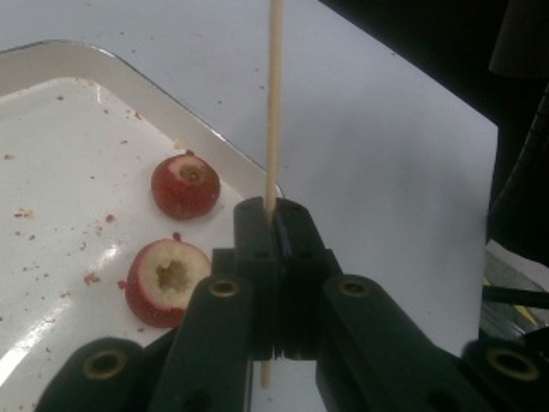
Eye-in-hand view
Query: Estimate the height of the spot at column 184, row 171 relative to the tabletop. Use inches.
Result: roughly 0.9 inches
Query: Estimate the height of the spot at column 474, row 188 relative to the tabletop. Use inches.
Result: roughly 0.0 inches
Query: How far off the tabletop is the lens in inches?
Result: roughly 5.5 inches
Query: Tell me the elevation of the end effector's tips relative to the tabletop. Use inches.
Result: roughly 2.2 inches
